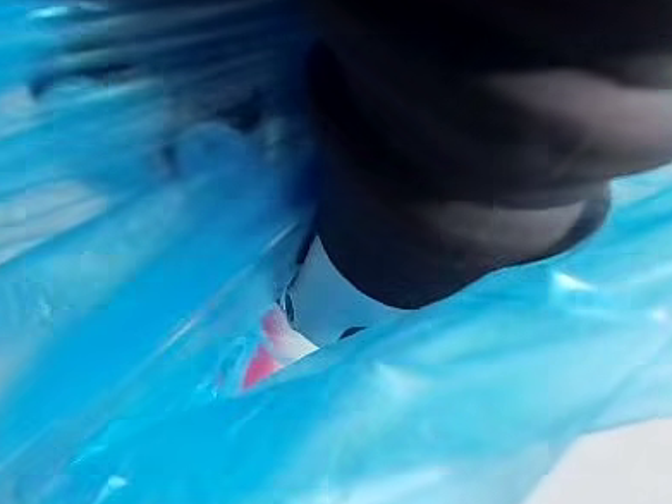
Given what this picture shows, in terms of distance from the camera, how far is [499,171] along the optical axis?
94 millimetres

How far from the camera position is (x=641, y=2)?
0.068 m

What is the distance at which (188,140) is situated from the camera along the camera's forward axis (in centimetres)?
9.1

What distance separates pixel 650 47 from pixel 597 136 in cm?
1.6

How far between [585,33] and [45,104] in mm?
89

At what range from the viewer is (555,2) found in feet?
0.245

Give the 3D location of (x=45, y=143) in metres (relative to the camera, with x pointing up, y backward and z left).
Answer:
(0.019, -0.092, 0.051)

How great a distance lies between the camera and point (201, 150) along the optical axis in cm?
9.2

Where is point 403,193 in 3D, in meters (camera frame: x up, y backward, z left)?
(0.009, -0.078, -0.010)

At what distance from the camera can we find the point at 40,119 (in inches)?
3.54

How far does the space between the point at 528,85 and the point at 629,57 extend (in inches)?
0.62

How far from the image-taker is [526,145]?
9.2cm

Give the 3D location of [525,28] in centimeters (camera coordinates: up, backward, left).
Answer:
(3.6, -8.3, -3.0)

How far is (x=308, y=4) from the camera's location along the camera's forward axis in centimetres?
7.8

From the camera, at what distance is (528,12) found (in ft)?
0.261
